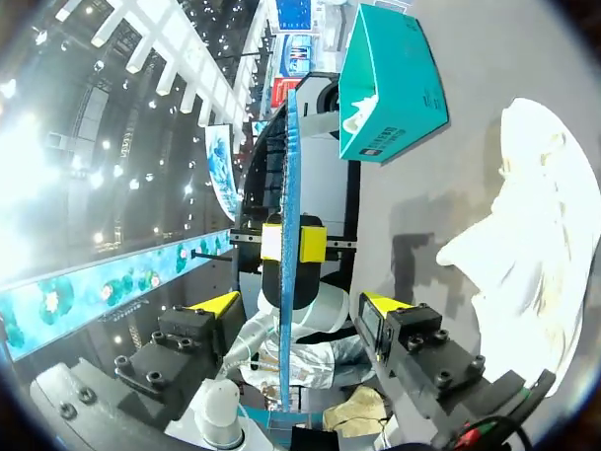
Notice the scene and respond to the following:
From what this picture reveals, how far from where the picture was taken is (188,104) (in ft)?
17.36

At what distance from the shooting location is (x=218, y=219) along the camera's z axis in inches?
273.79

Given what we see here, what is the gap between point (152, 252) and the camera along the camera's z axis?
490.2 centimetres

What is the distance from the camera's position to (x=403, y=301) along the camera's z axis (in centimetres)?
41.9

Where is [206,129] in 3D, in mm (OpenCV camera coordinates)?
(-3387, -3431, 6440)

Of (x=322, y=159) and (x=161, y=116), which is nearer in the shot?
(x=322, y=159)

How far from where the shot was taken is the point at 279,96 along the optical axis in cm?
604.5

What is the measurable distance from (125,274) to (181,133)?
4.53m

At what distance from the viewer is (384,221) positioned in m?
0.59

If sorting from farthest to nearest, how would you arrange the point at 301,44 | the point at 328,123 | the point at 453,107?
the point at 301,44 → the point at 328,123 → the point at 453,107

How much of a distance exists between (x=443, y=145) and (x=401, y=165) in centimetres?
18.8

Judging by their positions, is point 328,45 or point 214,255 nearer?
point 328,45

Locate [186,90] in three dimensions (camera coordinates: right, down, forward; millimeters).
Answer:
(-3805, -4446, 5089)

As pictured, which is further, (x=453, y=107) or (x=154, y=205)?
(x=154, y=205)

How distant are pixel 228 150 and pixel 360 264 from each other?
22.511 ft

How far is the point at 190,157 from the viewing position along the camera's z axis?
6114 mm

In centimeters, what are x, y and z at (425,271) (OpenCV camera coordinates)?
(24.0, 9.1, 34.4)

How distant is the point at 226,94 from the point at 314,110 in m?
5.92

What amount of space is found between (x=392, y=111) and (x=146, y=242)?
6427 millimetres

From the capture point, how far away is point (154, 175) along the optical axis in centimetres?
477.5

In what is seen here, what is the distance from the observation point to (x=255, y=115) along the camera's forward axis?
6520 mm

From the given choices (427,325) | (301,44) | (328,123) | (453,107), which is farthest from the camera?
(301,44)

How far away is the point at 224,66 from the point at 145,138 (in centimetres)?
457.1
